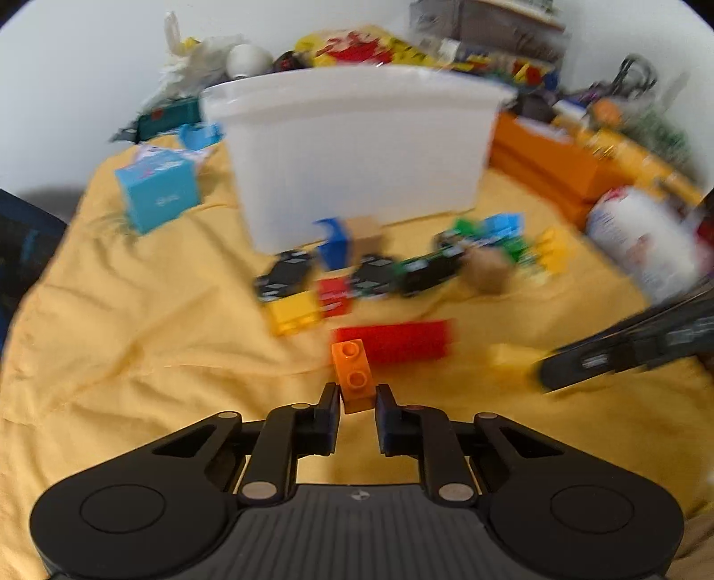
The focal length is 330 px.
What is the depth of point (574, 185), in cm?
32.6
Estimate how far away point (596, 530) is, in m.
0.040
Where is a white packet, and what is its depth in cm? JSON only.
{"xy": [638, 241], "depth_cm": 27.6}
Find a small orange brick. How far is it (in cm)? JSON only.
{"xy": [353, 370], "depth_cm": 14.5}
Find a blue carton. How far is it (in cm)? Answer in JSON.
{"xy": [158, 196], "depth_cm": 28.4}
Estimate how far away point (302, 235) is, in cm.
27.1
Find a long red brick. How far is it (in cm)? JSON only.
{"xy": [397, 341], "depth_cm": 19.3}
